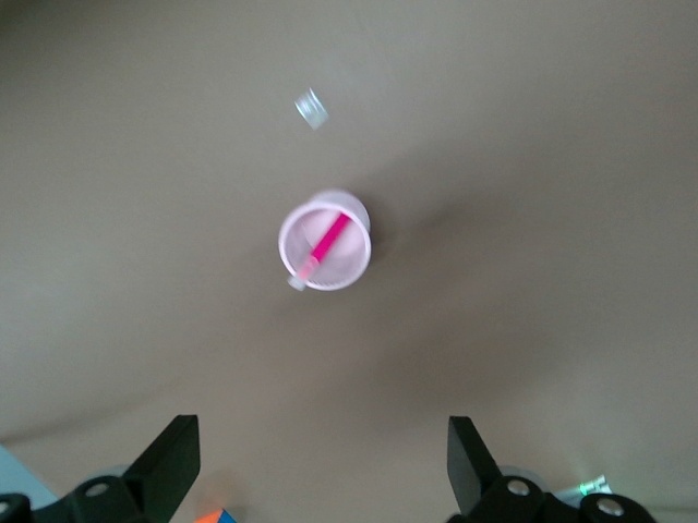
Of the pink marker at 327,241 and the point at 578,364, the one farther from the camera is the point at 578,364.
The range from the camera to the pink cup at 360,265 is 44.9 cm.
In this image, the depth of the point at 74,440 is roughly 64.5 cm.
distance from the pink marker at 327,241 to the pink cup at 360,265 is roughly 4.3 cm
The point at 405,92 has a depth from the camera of 45.1 cm.
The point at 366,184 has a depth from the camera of 48.6 cm.
